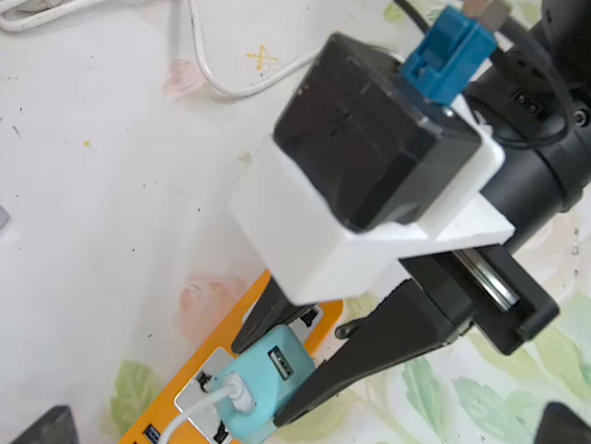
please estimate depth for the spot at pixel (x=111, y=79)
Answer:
36.6 centimetres from the camera.
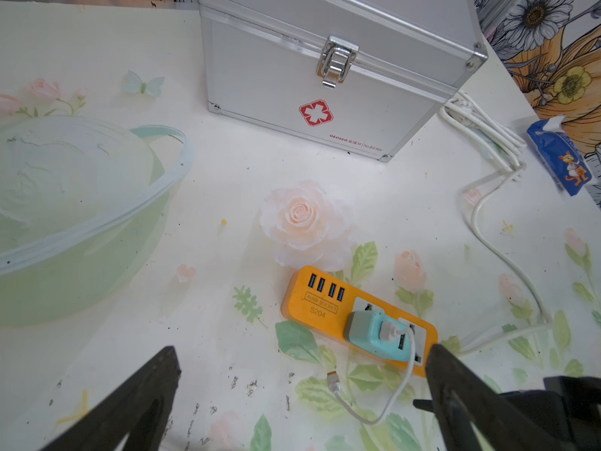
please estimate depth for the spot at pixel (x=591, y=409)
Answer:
14.1 centimetres from the camera.
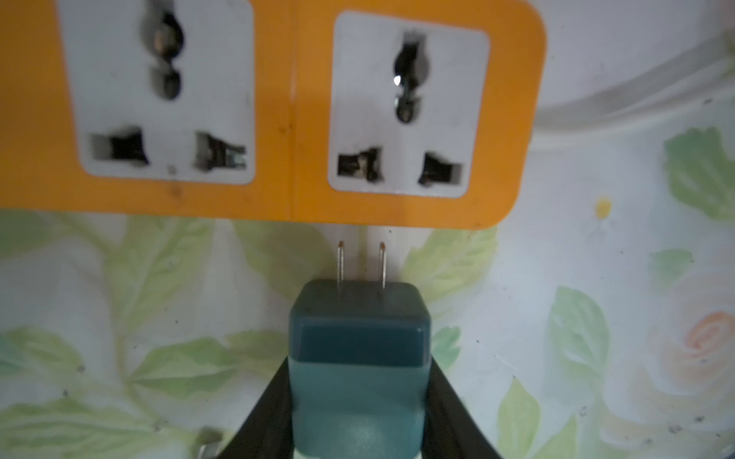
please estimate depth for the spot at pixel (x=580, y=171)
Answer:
10.1 centimetres from the camera.
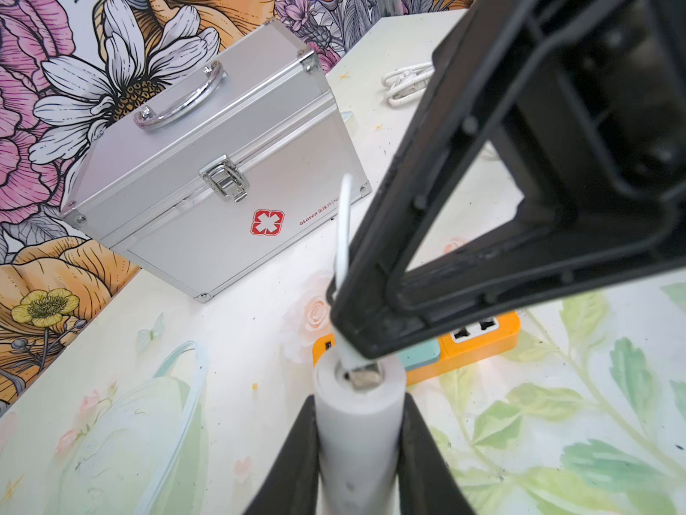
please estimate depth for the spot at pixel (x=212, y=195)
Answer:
28.8 centimetres from the camera.
